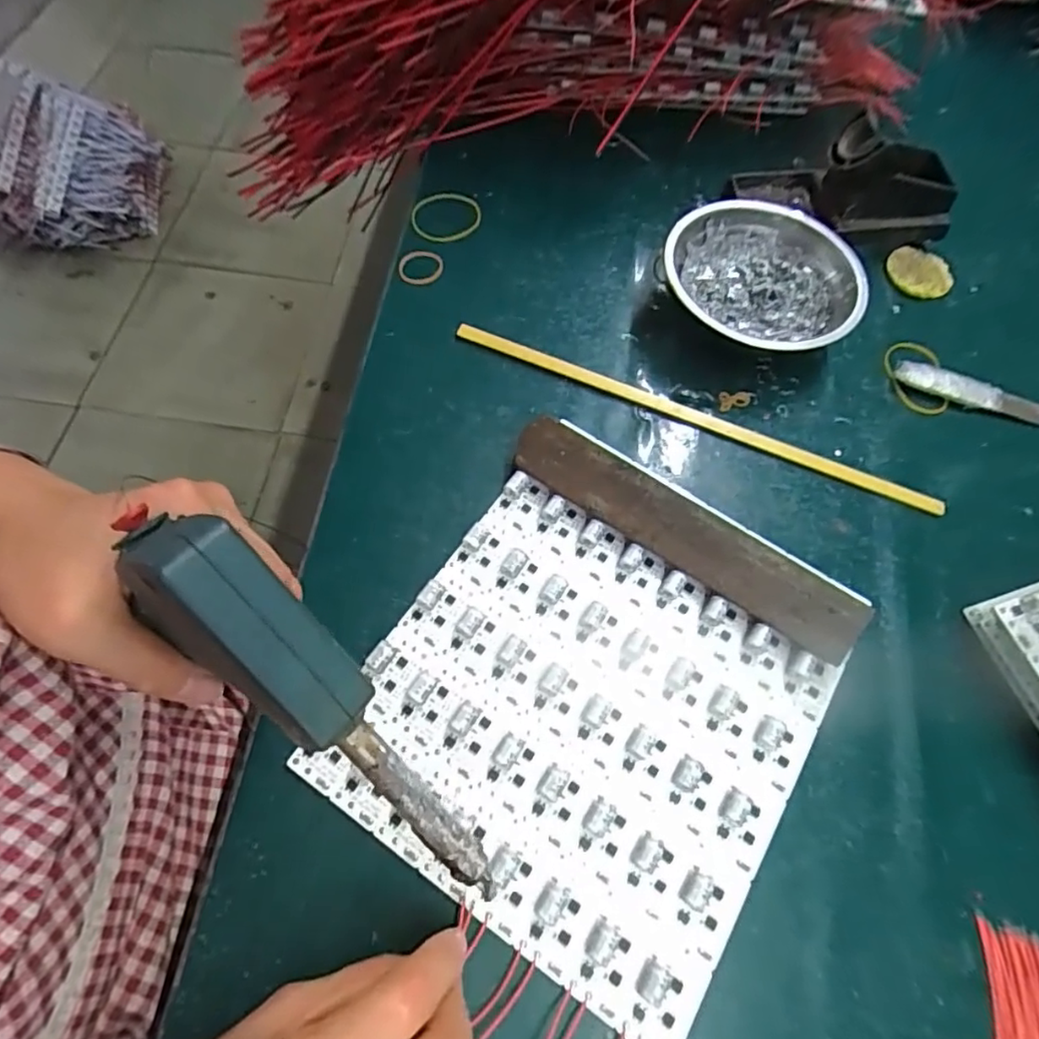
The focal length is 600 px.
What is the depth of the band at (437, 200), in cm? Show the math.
Endpoints: (410, 218), (482, 218)
Physical size ≈ 5.3 cm
Size in pixels = 482 − 410 = 72 px
Depth = focal length × physical size ÷ size in pixels = 600 × 5.3 ÷ 72 = 44.2 cm
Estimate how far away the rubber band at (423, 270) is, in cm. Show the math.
Endpoints: (396, 267), (444, 267)
Physical size ≈ 3.3 cm
Size in pixels = 444 − 396 = 48 px
Depth = focal length × physical size ÷ size in pixels = 600 × 3.3 ÷ 48 = 41.2 cm
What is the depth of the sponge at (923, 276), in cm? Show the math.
Endpoints: (885, 273), (952, 273)
Physical size ≈ 4.9 cm
Size in pixels = 952 − 885 = 67 px
Depth = focal length × physical size ÷ size in pixels = 600 × 4.9 ÷ 67 = 43.9 cm
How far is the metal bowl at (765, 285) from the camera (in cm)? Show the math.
Endpoints: (664, 276), (866, 276)
Physical size ≈ 13.6 cm
Size in pixels = 866 − 664 = 202 px
Depth = focal length × physical size ÷ size in pixels = 600 × 13.6 ÷ 202 = 40.4 cm
